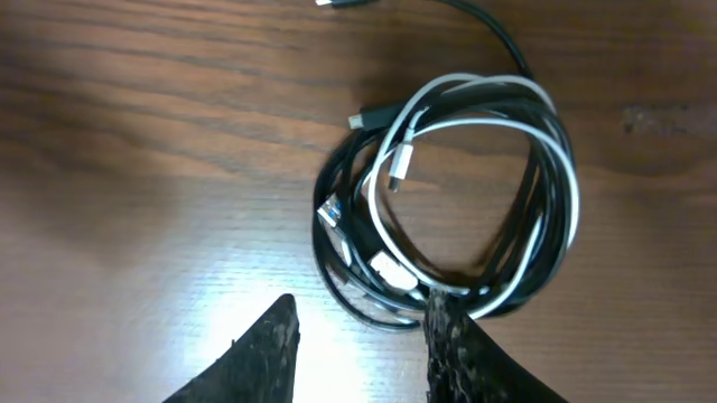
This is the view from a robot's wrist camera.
The table near (x=133, y=112) closer than 80mm to the lens? Yes or no? No
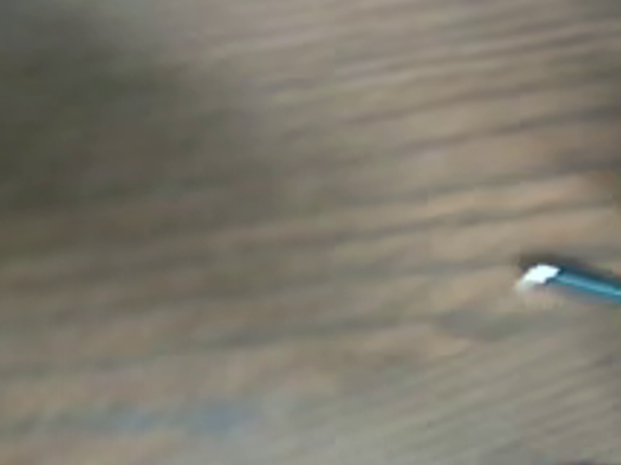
Pixel (x=365, y=122) closer than 120mm to the lens? Yes or no? No
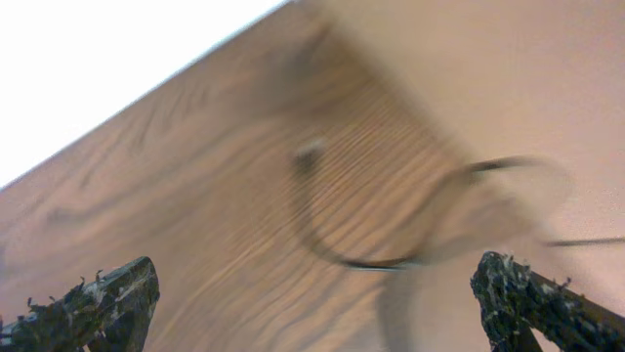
Pixel (x=533, y=95) closer than 600mm to the lens? Yes or no? Yes
